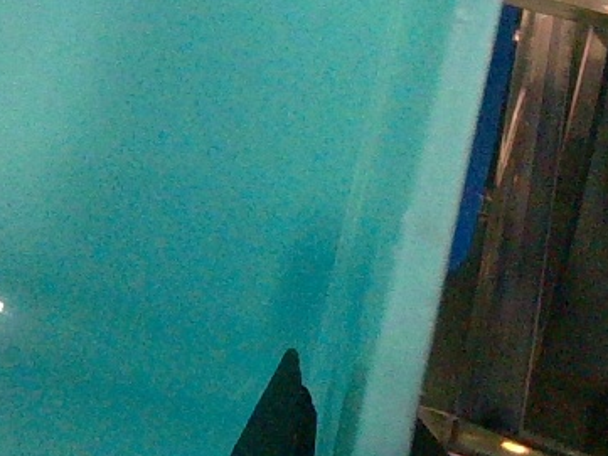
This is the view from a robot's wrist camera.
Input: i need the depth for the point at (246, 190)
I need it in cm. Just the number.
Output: 16
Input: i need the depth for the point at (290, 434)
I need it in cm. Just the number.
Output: 8
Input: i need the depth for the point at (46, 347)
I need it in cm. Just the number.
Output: 16
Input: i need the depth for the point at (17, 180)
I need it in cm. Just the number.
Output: 17
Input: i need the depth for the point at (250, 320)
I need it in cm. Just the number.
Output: 16
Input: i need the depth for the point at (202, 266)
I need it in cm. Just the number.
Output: 16
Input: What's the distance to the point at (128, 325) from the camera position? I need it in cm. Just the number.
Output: 16
